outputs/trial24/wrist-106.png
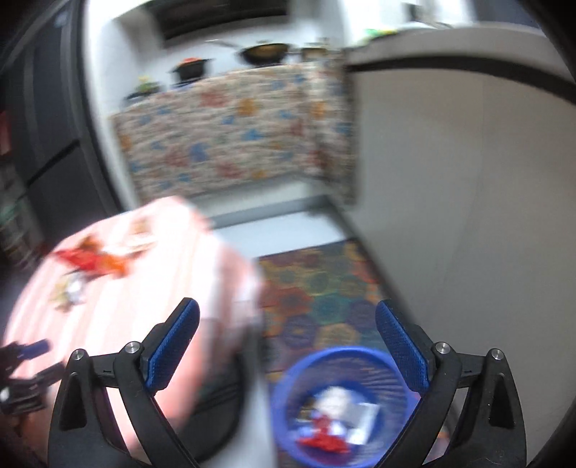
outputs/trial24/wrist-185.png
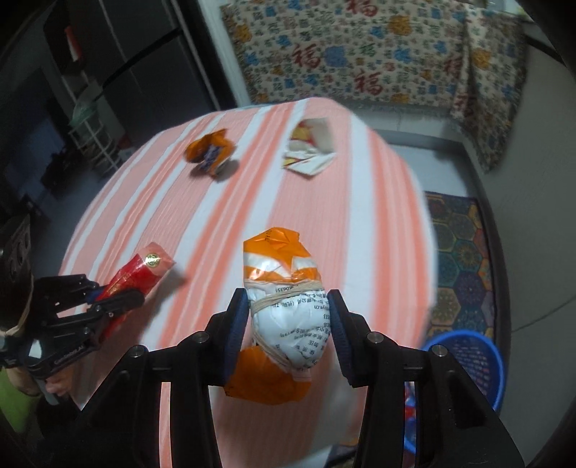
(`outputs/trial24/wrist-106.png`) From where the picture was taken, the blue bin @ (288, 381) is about 330 mm away.
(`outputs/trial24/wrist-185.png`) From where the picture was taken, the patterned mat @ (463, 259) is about 575 mm away.
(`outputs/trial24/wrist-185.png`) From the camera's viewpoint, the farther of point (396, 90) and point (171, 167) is point (396, 90).
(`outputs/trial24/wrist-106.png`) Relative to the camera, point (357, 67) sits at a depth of 490 mm.
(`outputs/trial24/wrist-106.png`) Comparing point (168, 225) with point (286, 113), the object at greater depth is point (286, 113).
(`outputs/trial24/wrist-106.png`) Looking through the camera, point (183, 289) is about 264 mm away.
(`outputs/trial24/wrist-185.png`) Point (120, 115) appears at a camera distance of 1015 mm.
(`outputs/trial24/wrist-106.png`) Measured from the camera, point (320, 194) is 1178 mm away.
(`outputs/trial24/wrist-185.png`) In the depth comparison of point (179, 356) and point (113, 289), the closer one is point (179, 356).
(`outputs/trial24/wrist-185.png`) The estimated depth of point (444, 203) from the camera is 710 mm.
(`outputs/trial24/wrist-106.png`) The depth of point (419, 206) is 437 mm.
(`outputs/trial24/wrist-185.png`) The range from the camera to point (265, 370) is 96 mm.
